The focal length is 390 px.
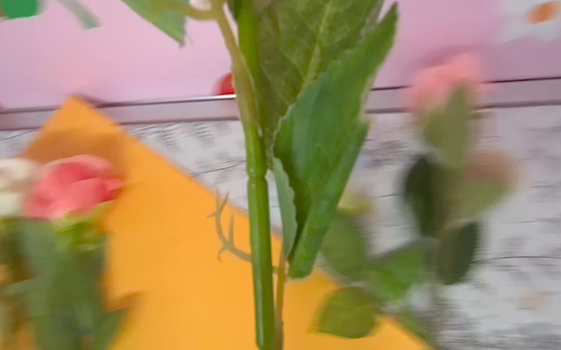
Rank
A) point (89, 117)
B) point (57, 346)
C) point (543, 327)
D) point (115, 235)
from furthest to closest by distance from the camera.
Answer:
1. point (89, 117)
2. point (115, 235)
3. point (57, 346)
4. point (543, 327)

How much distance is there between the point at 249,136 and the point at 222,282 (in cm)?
24.5

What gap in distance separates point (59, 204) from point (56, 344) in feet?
0.35

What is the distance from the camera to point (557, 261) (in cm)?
27.3

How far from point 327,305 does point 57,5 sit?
1.060 feet

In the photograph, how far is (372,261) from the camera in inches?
10.96

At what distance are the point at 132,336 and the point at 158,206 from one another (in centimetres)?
10.7

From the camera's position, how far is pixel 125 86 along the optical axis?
41.7cm

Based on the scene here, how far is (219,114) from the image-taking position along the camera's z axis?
1.294 feet

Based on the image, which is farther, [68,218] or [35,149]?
[35,149]

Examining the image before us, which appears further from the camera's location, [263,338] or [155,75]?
[155,75]

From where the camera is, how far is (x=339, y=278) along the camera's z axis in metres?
0.27

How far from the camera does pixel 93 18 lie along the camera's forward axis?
1.135 ft

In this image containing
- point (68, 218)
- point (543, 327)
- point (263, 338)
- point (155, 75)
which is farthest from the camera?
point (155, 75)

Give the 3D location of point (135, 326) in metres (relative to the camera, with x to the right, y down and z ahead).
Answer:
(-0.118, 0.115, 0.309)

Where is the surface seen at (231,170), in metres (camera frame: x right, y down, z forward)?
(-0.046, -0.004, 0.356)

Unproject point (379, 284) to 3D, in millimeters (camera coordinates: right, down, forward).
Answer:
(68, 72, 273)

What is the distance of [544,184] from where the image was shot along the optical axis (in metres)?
0.30

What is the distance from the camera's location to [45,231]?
1.084 ft

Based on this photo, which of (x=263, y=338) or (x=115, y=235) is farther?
(x=115, y=235)

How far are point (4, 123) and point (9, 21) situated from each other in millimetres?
151

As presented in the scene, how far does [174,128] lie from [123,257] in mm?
128

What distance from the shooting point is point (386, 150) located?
335mm
